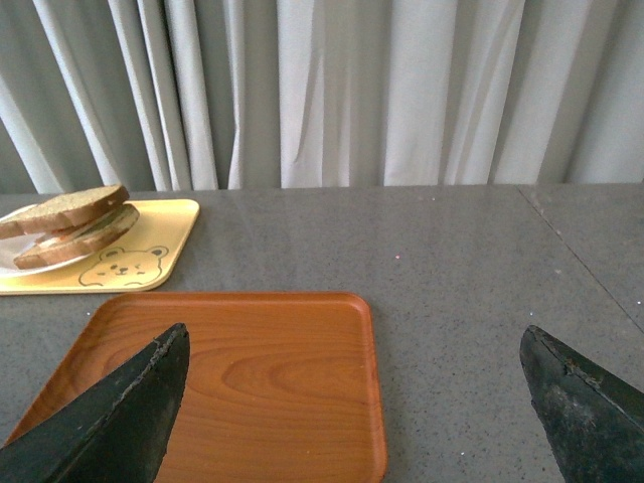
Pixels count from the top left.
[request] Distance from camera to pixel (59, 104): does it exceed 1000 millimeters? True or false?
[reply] false
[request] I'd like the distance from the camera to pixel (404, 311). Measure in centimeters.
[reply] ~45.1 centimeters
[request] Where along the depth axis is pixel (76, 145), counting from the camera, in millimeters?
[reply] ~700 millimeters
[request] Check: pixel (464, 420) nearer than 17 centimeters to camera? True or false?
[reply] false
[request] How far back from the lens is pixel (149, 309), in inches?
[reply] ~18.0 inches
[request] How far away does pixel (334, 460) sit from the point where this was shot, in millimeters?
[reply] ~310 millimeters
